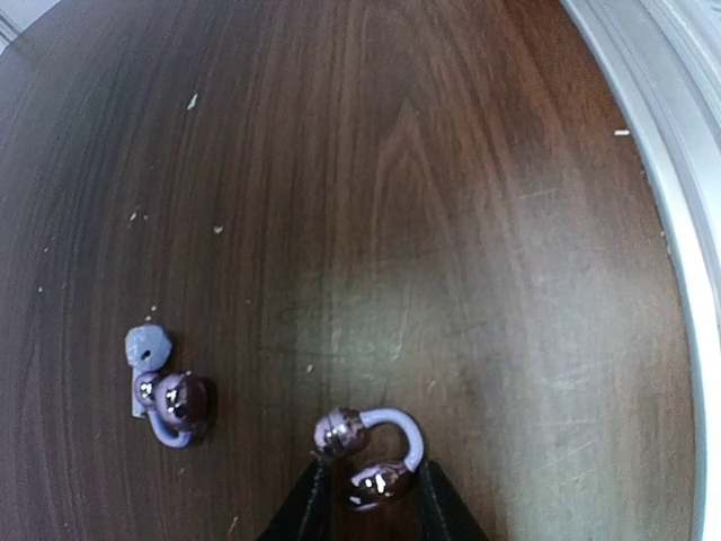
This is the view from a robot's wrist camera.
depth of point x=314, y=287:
11.7 centimeters
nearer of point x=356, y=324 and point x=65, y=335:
point x=356, y=324
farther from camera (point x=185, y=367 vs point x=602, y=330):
point x=185, y=367
